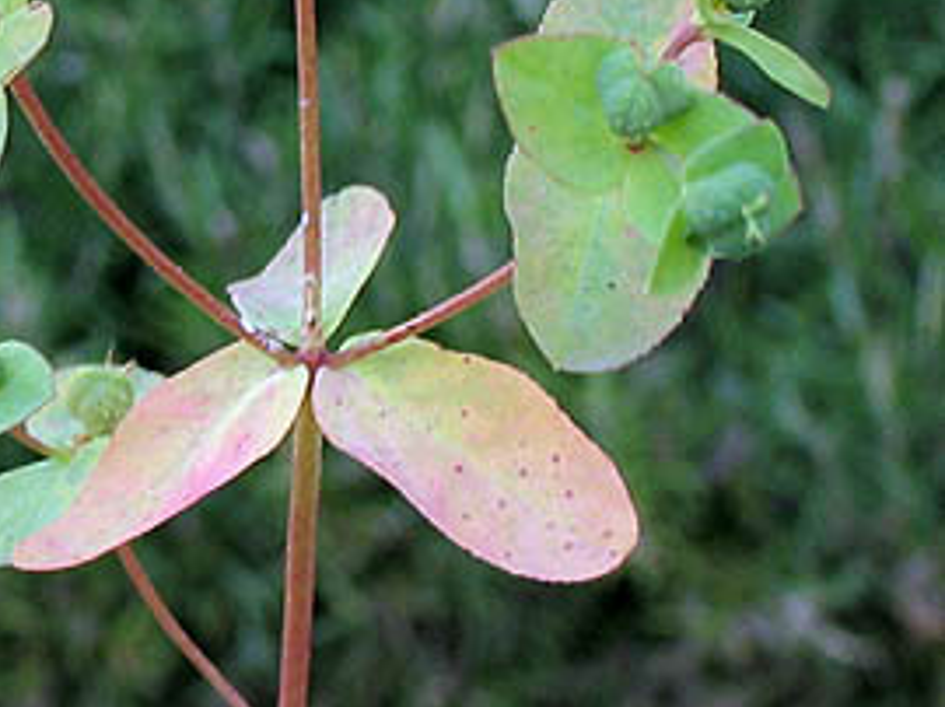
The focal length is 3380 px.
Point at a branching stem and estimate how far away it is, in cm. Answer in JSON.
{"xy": [194, 649], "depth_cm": 18.0}
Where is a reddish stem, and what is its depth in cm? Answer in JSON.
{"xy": [124, 218], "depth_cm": 17.3}
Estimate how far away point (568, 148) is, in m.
0.164
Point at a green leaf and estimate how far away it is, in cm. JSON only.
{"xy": [481, 460], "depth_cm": 17.9}
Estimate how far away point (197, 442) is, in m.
0.180
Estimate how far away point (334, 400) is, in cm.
18.2
